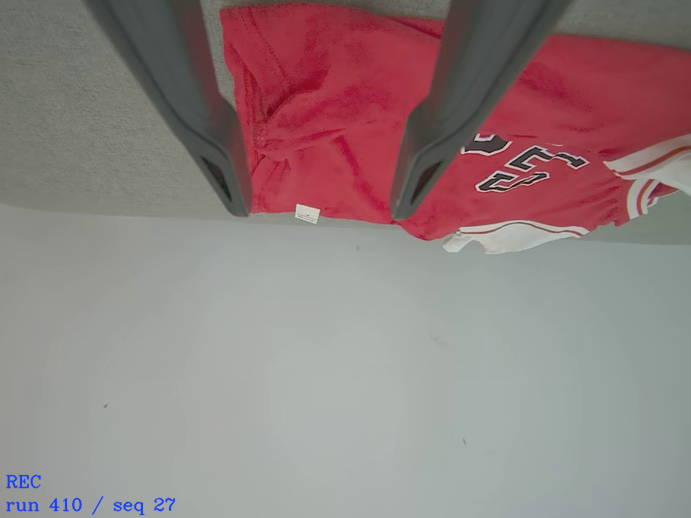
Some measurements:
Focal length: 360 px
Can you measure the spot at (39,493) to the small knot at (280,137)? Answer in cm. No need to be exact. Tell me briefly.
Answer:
About 60 cm.
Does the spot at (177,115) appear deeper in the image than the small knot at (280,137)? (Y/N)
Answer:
N
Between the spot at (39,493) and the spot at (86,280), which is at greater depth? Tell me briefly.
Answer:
It would be the spot at (86,280).
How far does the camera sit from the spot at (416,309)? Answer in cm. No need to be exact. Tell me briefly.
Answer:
66 cm or so.
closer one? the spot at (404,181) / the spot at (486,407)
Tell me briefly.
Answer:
The spot at (404,181) is in front.
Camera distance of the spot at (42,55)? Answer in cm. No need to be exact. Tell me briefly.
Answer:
That's 19 cm.
